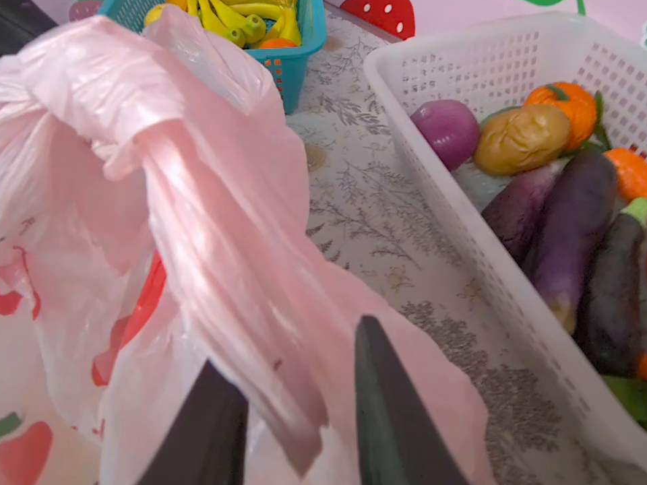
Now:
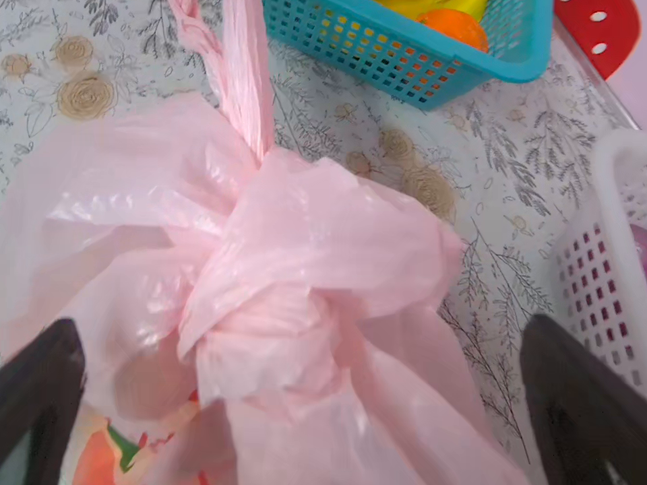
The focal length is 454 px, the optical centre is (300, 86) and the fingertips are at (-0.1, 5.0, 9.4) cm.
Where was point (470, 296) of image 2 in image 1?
[353, 200]
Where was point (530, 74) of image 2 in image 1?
[315, 46]
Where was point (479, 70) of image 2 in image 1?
[293, 57]
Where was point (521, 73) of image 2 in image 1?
[310, 47]
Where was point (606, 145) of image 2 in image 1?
[369, 60]
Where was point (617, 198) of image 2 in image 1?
[382, 81]
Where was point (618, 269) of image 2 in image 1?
[397, 125]
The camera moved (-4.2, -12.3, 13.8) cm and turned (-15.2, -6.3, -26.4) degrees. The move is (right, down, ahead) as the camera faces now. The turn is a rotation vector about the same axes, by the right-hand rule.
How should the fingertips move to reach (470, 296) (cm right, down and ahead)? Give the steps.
In image 1: (353, 200)
Lens distortion: small
Corrected for the turn = (353, 200) rotated by (15.2, 6.3, 26.4) degrees = (372, 104)
Disparity in y = 104 - 296 = -192 px
Pixels from centre = 104 - 86 = 18 px
Depth = (focal length · move down - pixels from centre · move ahead) / disparity = (454 · (-12.3) - 18 · 13.8) / (-192) = (-5584.2 - 248.4) / (-192) = -5832.6 / (-192) = 30.4 cm
Right of the camera ≈ 11.4 cm
Down from the camera ≈ 13.2 cm
Offset = (right, down, depth) - fingertips = (11.4, 13.2, 30.4) - (-0.1, 5.0, 9.4) = (11.5, 8.2, 21.0) cm
If I closed now, would that point be between the fingertips? no
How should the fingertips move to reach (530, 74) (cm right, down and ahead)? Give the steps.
In image 1: (315, 46)
Lens distortion: small
Corrected for the turn = (315, 46) rotated by (15.2, 6.3, 26.4) degrees = (412, -54)
Disparity in y = -54 - 74 = -128 px
Pixels from centre = -54 - 86 = -140 px
Depth = (focal length · move down - pixels from centre · move ahead) / disparity = (454 · (-12.3) - (-140) · 13.8) / (-128) = (-5584.2 - (-1932)) / (-128) = -3652.2 / (-128) = 28.5 cm
Right of the camera = (x - centre x) · depth / focal length = (530 - 300) · 28.5 / 454 = 14.4 cm
Down from the camera = (y - centre y) · depth / focal length = (74 - 86) · 28.5 / 454 = -0.8 cm
Offset = (right, down, depth) - fingertips = (14.4, -0.8, 28.5) - (-0.1, 5.0, 9.4) = (14.5, -5.8, 19.1) cm
If I closed now, would that point be between the fingertips? no
